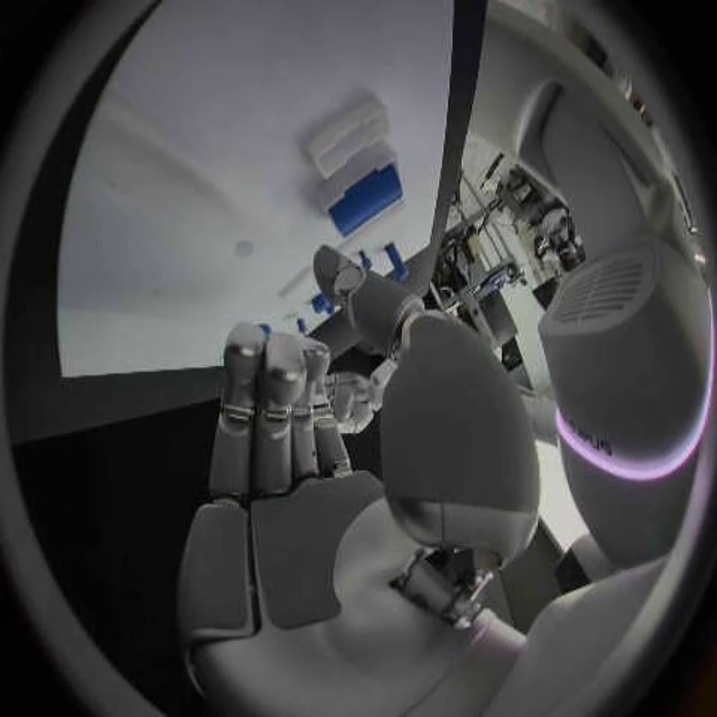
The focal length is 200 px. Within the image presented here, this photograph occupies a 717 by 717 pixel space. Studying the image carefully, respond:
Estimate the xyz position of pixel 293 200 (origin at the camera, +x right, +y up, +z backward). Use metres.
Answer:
(-0.047, 0.098, -0.134)

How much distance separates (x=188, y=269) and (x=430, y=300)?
4.848ft

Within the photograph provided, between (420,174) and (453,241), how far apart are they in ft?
4.331

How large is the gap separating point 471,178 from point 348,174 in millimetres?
2046

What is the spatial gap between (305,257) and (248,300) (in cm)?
7.6

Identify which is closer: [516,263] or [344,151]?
[344,151]

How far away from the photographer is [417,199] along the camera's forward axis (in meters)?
0.204

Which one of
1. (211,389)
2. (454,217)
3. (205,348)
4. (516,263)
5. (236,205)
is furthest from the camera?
(454,217)

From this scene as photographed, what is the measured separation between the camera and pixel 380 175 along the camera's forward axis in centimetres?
12.5

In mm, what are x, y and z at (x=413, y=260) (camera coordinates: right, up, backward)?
(120, 156, -374)

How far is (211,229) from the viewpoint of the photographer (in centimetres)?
10.7

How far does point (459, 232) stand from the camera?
1152mm

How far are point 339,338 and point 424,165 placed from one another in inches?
18.69

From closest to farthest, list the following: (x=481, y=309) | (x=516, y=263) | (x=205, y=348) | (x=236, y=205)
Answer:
(x=236, y=205) → (x=205, y=348) → (x=516, y=263) → (x=481, y=309)

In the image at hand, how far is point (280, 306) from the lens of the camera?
0.258m

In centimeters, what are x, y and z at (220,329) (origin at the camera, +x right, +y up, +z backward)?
(-16.2, 2.7, -21.2)

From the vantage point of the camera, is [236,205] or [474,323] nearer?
[236,205]

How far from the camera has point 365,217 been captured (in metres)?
0.143

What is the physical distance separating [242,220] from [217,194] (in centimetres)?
2.9

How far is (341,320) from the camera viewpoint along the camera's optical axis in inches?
18.11

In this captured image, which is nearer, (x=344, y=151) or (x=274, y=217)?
(x=344, y=151)

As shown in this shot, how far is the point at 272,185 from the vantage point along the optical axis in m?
0.113

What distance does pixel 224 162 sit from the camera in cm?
8.0
